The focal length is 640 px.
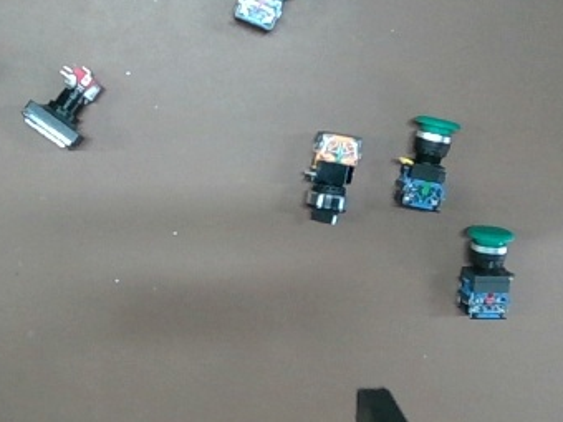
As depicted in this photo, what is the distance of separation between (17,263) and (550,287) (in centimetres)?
48.3

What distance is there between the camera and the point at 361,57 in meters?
0.556

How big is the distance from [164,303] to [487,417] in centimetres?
32.2

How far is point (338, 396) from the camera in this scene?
612 mm

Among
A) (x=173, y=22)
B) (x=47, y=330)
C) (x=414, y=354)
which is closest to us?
(x=173, y=22)

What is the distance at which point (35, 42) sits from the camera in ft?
1.697

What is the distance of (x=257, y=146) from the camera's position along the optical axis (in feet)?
1.833

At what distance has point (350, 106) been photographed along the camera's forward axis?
22.16 inches

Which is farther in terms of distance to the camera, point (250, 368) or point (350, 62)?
point (250, 368)

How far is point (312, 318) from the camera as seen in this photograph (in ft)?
1.950

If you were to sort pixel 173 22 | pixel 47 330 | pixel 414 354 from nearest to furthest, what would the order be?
pixel 173 22, pixel 47 330, pixel 414 354

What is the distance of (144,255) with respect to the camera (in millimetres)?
564

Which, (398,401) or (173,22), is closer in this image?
(173,22)

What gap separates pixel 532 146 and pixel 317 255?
8.40 inches

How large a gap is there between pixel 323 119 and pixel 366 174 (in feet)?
0.203

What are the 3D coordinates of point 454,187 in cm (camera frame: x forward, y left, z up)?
(58.9, -15.2, 2.1)

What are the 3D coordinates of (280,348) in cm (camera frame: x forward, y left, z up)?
(59.6, 0.2, -12.5)

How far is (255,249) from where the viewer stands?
22.65 inches

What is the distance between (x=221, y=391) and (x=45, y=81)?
32.0cm

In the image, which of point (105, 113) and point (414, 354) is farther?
point (414, 354)

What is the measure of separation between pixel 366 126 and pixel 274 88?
8.8cm

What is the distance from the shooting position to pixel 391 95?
56.6 centimetres

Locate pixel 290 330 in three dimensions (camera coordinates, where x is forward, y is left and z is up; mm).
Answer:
(594, -7, -108)
